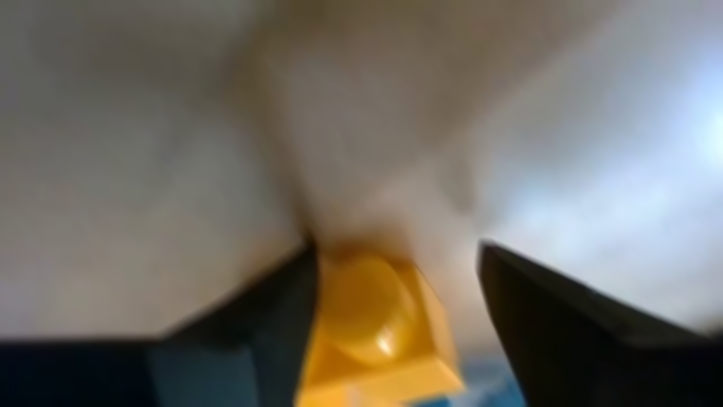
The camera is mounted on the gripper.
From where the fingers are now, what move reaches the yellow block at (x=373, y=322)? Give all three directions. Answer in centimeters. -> left: 0.7; down: 0.4; back: 2.1
